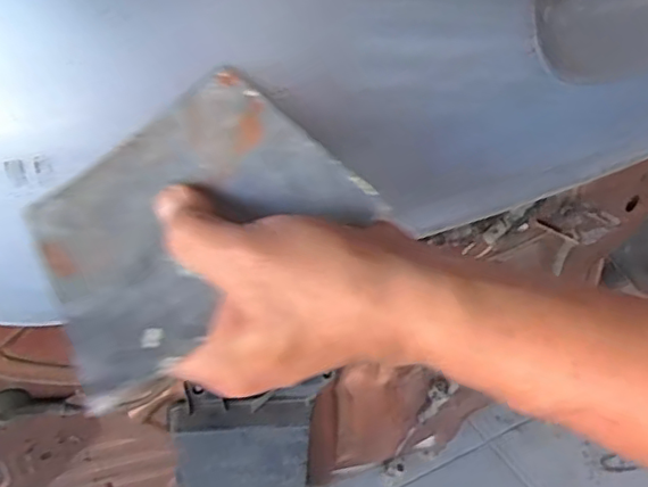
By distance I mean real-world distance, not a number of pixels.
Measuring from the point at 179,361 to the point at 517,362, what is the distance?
0.14 metres

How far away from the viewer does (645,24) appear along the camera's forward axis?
437 millimetres

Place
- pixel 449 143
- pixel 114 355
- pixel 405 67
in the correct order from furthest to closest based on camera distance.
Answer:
pixel 449 143
pixel 405 67
pixel 114 355

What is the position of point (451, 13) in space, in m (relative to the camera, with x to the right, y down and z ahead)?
(0.067, -0.121, 0.349)

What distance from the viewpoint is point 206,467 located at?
0.64 m

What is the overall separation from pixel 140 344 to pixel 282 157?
101 mm

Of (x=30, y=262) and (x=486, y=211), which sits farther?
(x=486, y=211)

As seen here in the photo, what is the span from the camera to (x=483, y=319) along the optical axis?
250 mm

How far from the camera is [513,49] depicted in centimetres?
38.0

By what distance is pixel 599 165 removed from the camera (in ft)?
1.55

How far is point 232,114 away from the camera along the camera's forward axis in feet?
1.00

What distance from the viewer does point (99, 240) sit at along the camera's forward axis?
0.30 metres

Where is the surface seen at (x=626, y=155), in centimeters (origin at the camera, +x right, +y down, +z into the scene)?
(22.1, -6.4, 48.4)

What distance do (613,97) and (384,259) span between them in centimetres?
26.9

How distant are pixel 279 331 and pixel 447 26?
0.638 ft

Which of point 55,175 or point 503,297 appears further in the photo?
point 55,175

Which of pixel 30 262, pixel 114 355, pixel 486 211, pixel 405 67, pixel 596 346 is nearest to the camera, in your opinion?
pixel 596 346

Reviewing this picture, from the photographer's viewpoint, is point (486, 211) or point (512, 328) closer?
point (512, 328)

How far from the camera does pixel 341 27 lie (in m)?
0.34

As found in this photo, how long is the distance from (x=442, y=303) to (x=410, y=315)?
0.042 feet

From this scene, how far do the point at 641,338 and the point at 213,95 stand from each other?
0.676 feet

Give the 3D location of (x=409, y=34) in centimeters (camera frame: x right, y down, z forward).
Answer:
(4.4, -10.8, 34.3)

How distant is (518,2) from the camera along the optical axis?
1.212ft
